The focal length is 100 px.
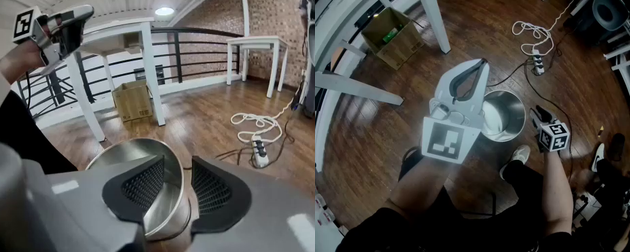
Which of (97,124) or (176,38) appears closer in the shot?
(97,124)

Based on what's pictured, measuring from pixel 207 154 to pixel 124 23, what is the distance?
908 mm

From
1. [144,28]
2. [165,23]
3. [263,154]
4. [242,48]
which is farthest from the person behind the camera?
[165,23]

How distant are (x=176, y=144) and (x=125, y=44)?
2.878 feet

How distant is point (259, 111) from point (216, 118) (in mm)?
479

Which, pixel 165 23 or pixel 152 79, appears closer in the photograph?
pixel 152 79

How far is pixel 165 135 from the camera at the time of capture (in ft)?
2.504

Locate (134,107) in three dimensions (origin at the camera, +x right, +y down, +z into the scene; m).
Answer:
(-0.224, -0.180, 0.996)

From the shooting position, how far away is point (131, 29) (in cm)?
45.7

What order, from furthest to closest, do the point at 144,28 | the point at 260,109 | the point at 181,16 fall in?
the point at 181,16, the point at 260,109, the point at 144,28

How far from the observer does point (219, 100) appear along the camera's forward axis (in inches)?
41.26

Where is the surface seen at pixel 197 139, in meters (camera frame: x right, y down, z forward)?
(0.265, 0.096, 0.651)

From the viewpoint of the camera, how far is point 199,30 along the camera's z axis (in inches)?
46.77

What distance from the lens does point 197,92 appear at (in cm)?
139.3

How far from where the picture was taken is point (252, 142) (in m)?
0.467

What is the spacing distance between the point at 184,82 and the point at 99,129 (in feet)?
4.985

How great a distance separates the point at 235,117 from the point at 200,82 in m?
1.173

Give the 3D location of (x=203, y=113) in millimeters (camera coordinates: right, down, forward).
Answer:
(431, -116, 902)

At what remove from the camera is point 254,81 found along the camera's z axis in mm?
1460

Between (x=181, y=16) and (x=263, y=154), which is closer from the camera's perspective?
(x=263, y=154)

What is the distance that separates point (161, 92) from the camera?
161.6 cm

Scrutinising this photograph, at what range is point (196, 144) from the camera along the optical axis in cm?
61.9

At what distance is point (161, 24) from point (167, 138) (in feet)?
22.886
